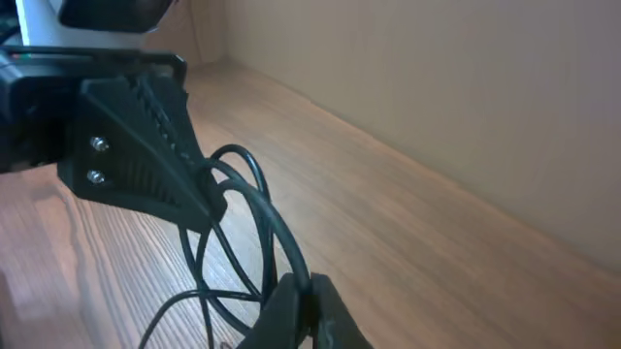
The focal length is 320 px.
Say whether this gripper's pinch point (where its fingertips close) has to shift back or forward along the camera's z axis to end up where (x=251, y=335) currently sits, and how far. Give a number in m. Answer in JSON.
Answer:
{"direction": "back", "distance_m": 0.036}

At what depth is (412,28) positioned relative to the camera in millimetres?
579

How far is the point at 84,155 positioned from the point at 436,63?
0.587 metres

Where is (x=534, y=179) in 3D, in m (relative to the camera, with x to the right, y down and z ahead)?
(0.400, 0.010, 0.549)

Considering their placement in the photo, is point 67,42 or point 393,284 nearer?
point 67,42

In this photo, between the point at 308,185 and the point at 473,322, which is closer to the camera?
the point at 473,322

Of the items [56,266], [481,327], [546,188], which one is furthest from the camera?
[546,188]

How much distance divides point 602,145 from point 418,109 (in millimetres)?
295

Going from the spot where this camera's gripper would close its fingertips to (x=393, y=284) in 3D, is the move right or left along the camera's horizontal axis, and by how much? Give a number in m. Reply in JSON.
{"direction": "right", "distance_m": 0.133}

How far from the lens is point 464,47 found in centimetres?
53.2

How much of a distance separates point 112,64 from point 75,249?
495 mm

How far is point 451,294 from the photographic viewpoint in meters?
0.476

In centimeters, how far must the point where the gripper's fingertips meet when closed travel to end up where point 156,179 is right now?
9.4

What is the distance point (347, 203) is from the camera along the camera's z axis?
1.985 feet

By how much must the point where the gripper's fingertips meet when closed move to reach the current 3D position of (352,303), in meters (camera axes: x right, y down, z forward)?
(0.067, 0.156, 0.365)

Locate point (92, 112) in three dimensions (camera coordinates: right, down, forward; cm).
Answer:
(-9.1, -2.6, 13.2)

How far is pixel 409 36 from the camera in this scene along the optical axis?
1.939ft

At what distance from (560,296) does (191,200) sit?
0.583 metres

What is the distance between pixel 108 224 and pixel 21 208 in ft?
0.568

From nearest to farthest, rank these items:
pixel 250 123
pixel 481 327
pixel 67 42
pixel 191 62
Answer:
pixel 67 42, pixel 481 327, pixel 250 123, pixel 191 62

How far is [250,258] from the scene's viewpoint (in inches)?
20.06

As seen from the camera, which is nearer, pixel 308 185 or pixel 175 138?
pixel 175 138

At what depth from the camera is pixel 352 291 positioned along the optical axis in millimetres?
474

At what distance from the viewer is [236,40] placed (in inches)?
39.36

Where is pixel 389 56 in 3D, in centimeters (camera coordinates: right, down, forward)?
(16.9, -24.0, 64.2)

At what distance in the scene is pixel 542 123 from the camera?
50.0cm

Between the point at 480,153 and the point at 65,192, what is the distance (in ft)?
2.626
